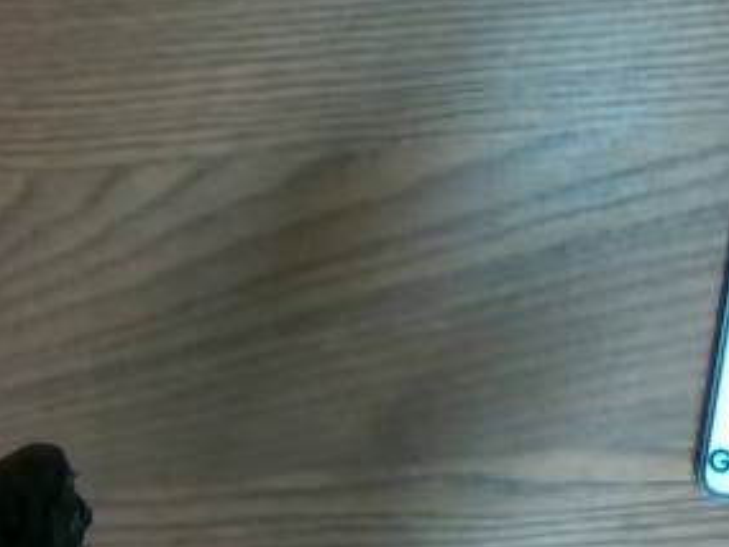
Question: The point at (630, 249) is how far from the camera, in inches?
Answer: ~11.8 inches

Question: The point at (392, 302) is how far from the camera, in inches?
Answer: ~12.3 inches

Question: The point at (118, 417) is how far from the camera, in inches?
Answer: ~13.0 inches

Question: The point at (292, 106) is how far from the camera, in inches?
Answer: ~12.1 inches

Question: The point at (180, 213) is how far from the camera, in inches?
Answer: ~12.5 inches

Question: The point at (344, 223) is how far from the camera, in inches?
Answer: ~12.2 inches

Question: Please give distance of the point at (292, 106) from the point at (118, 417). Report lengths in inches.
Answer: ~5.2 inches

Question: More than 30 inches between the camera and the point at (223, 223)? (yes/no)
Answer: no

